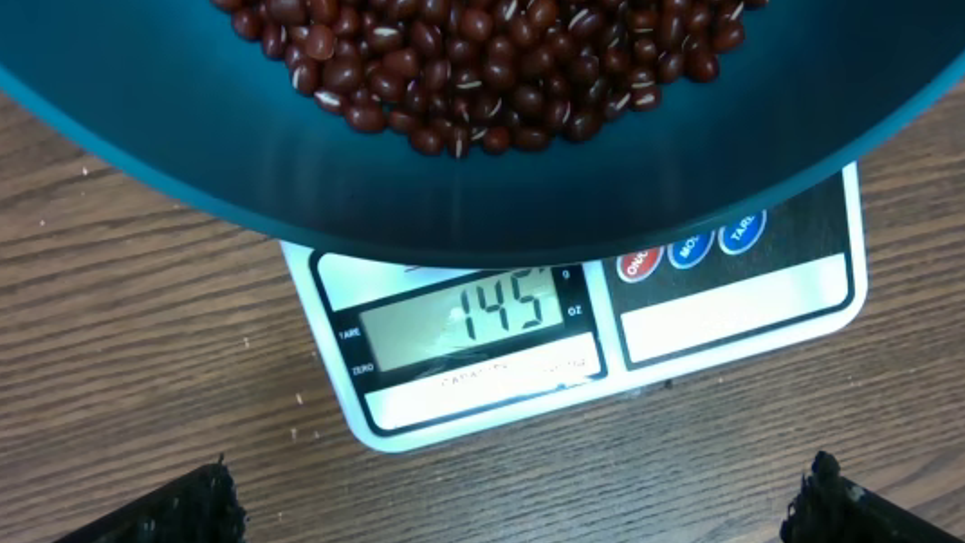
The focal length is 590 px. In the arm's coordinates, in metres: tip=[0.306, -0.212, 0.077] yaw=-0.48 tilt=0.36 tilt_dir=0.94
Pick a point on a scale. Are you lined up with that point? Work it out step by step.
Scale: at (579, 329)
Going straight down, the gripper lands at: (510, 389)
Gap right in the picture ≈ 0.019 m
Gap up in the picture ≈ 0.018 m
Picture right, in the arm's axes = (cos(yaw), sin(yaw)) = (cos(-0.48), sin(-0.48)) = (0.887, -0.462)
Picture up, in the arm's axes = (-sin(yaw), cos(yaw)) = (0.462, 0.887)
Move = gap right × picture right + gap up × picture up = 0.019 × (0.887, -0.462) + 0.018 × (0.462, 0.887) = (0.025, 0.007) m
Goal = tip + move = (0.306, -0.212) + (0.025, 0.007) = (0.331, -0.205) m
Distance to move = √(0.025² + 0.007²) = 0.026 m
Lined up (within 0.02 m)? 0.026 ≥ 0.02, so no
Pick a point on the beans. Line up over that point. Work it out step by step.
Beans: at (489, 40)
Going straight down, the gripper lands at: (510, 389)
Gap right in the picture ≈ -0.006 m
Gap up in the picture ≈ 0.083 m
Picture right, in the arm's axes = (cos(yaw), sin(yaw)) = (cos(-0.48), sin(-0.48)) = (0.887, -0.462)
Picture up, in the arm's axes = (-sin(yaw), cos(yaw)) = (0.462, 0.887)
Move = gap right × picture right + gap up × picture up = -0.006 × (0.887, -0.462) + 0.083 × (0.462, 0.887) = (0.033, 0.076) m
Goal = tip + move = (0.306, -0.212) + (0.033, 0.076) = (0.339, -0.136) m
Distance to move = √(0.033² + 0.076²) = 0.083 m
Lined up before moving (within 0.02 m)? 0.083 ≥ 0.02, so no
